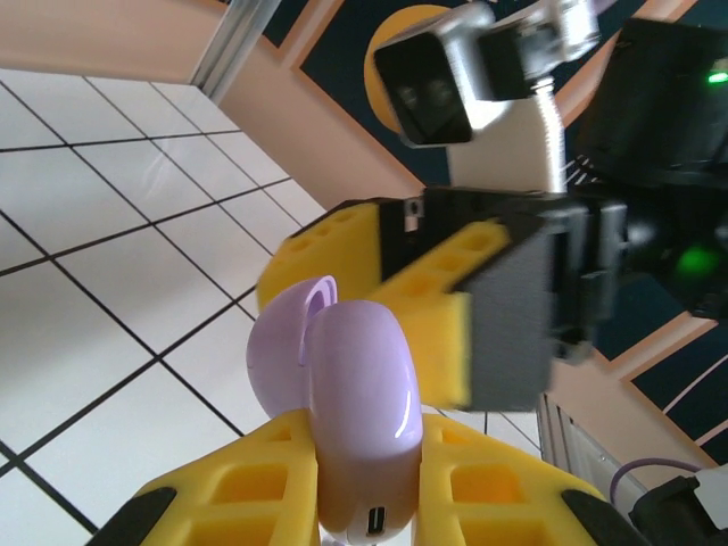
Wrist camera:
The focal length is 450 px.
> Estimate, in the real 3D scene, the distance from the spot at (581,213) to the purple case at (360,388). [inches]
4.1 inches
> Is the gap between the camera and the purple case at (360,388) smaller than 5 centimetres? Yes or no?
No
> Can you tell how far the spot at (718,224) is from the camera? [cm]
20.1 centimetres
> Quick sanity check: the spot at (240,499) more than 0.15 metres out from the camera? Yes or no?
No
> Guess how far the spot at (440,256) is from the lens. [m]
0.133 metres
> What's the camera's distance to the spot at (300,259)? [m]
0.172 metres
